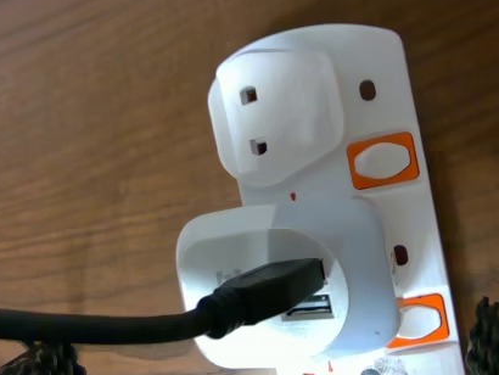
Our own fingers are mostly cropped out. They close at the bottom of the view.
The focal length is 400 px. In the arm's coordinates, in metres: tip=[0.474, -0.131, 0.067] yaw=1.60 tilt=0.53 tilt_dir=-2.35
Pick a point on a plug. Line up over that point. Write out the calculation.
Plug: pixel (340, 324)
Where the gripper would land: (283, 335)
Offset right in the image ~ 0.016 m
Offset up in the image ~ 0.006 m
Image right, in the arm's axes = (cos(yaw), sin(yaw)) = (cos(1.60), sin(1.60)) = (-0.029, 1.000)
Image up, in the arm's axes = (-sin(yaw), cos(yaw)) = (-1.000, -0.029)
Move = offset right * image right + offset up * image up = 0.016 * (-0.029, 1.000) + 0.006 * (-1.000, -0.029) = (-0.006, 0.016) m
Target = tip + move = (0.474, -0.131) + (-0.006, 0.016) = (0.468, -0.115) m
Length of the move = sqrt((-0.006)**2 + 0.016**2) = 0.017 m
Lined up to begin with (within 0.02 m)? 0.017 < 0.02, so yes
